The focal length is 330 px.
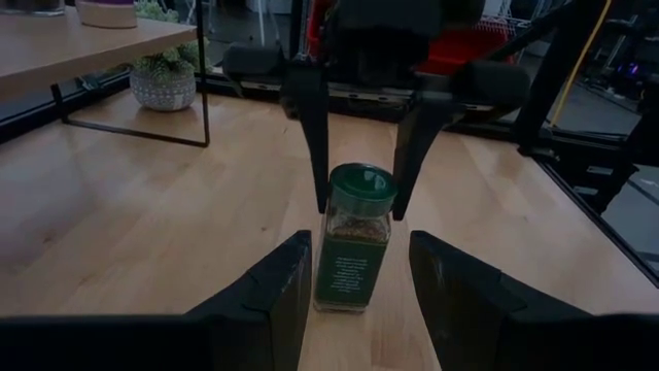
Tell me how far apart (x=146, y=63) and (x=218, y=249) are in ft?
1.095

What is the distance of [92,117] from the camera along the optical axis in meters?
0.460

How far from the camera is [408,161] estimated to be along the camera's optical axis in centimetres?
20.3

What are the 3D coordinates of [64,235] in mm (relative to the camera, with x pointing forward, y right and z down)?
(274, -222, 39)

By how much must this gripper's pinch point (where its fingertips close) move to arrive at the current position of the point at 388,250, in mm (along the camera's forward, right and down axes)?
(205, 44, 39)

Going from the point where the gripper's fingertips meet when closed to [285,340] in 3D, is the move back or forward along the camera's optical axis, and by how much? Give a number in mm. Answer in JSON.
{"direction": "back", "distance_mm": 39}

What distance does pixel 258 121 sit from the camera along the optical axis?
1.739ft

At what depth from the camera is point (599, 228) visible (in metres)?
0.401

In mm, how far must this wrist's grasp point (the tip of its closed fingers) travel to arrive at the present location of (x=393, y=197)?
92

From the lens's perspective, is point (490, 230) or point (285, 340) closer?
point (285, 340)

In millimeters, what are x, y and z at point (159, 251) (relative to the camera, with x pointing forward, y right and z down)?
(273, -142, 52)

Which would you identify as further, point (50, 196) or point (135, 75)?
point (135, 75)

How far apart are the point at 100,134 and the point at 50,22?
0.166m

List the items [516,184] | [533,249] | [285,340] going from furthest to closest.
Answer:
[516,184]
[533,249]
[285,340]

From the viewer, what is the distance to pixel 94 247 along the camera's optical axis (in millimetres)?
267

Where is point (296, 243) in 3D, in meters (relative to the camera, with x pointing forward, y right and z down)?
(0.094, -0.010, 0.015)

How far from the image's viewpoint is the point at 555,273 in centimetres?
31.9

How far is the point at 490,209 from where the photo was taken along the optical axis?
1.320ft

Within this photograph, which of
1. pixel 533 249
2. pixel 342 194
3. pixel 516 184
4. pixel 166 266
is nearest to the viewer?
pixel 342 194

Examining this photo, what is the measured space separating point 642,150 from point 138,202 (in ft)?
2.639

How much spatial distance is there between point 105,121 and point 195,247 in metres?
0.303

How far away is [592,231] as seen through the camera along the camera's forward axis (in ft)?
1.291

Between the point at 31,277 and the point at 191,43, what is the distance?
1.176ft

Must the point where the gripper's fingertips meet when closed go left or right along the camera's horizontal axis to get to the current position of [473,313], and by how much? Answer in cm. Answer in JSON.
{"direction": "right", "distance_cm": 1.9}

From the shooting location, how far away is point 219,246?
0.288 m

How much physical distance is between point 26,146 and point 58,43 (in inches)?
8.55
